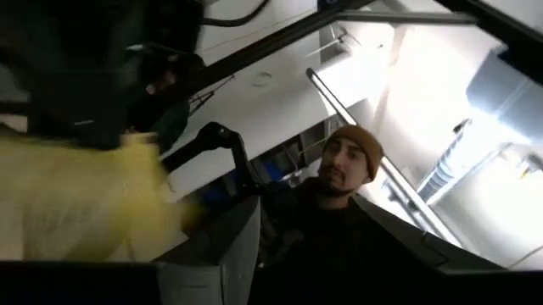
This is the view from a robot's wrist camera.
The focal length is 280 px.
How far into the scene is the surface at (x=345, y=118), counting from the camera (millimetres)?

Approx. 2365 millimetres.

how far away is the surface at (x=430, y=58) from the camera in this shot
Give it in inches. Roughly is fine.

Approx. 87 inches.

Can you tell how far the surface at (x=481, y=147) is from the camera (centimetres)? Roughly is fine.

Approx. 180 centimetres.

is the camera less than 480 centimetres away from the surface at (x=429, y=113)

Yep.

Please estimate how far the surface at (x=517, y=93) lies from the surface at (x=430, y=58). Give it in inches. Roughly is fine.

Approx. 38 inches.

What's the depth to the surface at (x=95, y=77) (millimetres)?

Approx. 123 millimetres.

